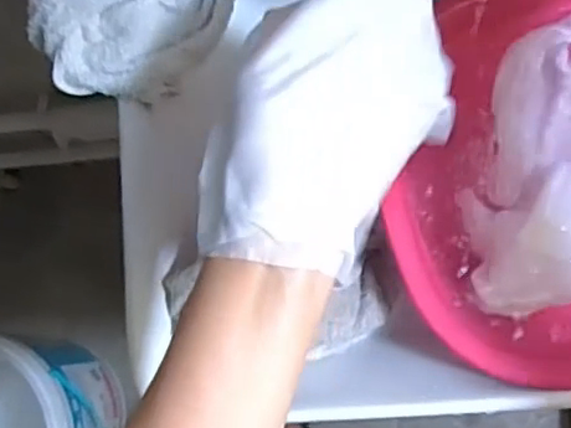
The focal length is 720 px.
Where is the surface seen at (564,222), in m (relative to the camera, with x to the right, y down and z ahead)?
(0.189, 0.006, 0.481)

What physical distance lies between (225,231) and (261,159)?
37 mm

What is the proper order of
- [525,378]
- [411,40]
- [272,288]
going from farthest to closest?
1. [525,378]
2. [411,40]
3. [272,288]

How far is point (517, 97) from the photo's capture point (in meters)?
0.505

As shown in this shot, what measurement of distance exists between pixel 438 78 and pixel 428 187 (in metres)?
0.109

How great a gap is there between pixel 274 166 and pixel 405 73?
0.095 m

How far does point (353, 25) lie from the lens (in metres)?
0.351

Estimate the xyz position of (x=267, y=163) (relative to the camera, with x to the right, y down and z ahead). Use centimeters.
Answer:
(-0.8, -2.3, 33.0)

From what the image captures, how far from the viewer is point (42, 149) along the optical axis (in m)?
1.035

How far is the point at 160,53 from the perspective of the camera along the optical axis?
1.572 ft

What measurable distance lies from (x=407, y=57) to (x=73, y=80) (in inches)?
8.97

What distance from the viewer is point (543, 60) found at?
0.509 m

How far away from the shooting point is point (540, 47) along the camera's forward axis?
50.8cm

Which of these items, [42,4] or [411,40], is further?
[42,4]

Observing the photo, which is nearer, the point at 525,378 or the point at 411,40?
the point at 411,40

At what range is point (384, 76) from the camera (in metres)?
0.364

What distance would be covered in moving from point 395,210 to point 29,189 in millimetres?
1087

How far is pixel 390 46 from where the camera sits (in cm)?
36.5

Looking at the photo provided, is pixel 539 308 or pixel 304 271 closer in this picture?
pixel 304 271

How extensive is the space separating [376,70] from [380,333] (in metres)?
0.232

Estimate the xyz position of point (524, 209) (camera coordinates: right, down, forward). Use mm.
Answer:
(168, -3, 499)

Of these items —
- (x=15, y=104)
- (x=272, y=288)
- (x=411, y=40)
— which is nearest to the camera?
(x=272, y=288)

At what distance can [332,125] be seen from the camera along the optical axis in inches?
13.56
